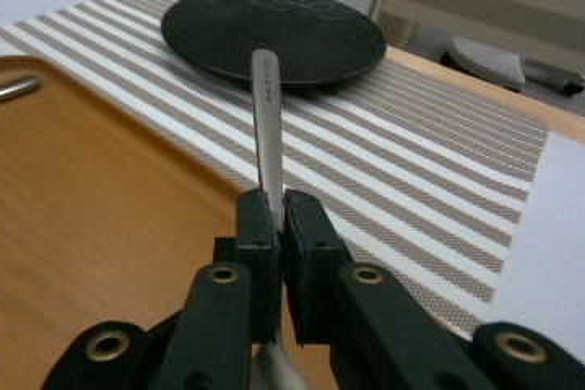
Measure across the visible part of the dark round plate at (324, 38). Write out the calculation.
Physical span: about 19.2 cm
Edge pixels: (168, 44), (385, 44)
Span in pixels = 385 - 168 = 217 px
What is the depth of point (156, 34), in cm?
34.8
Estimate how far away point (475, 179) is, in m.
0.238
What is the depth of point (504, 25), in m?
1.090
